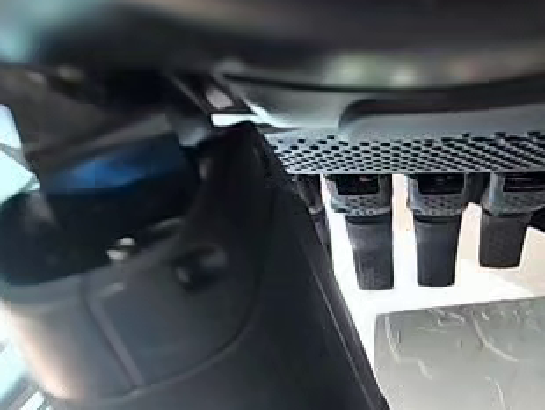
| range to the point at (456, 340) | 0.148 m |
| farther item, the point at (320, 382) vs the point at (424, 146) | The point at (424, 146) |
| 3D dist the point at (507, 354) to the point at (456, 219) | 0.042 m |
| the point at (187, 16) distance from viewpoint | 0.048 m |
| the point at (116, 219) z-depth | 0.058 m |
